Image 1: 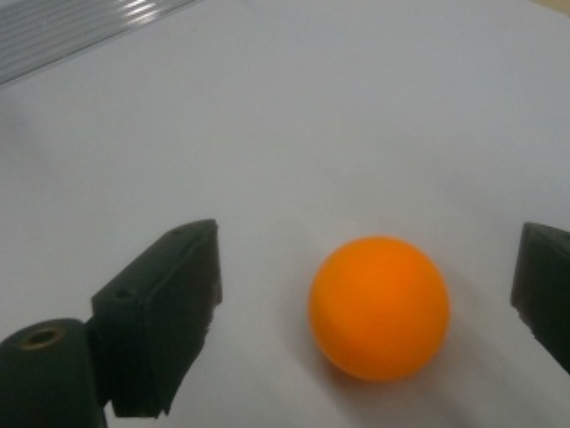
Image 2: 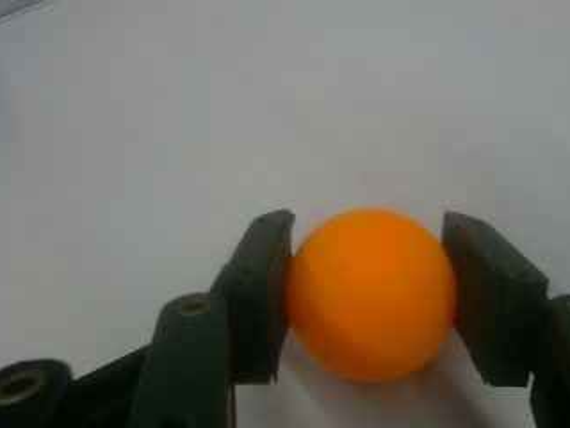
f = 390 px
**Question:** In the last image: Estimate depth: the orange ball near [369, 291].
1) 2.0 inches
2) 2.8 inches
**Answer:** 2

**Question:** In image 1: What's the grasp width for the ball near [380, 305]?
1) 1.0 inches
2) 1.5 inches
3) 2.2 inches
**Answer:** 2

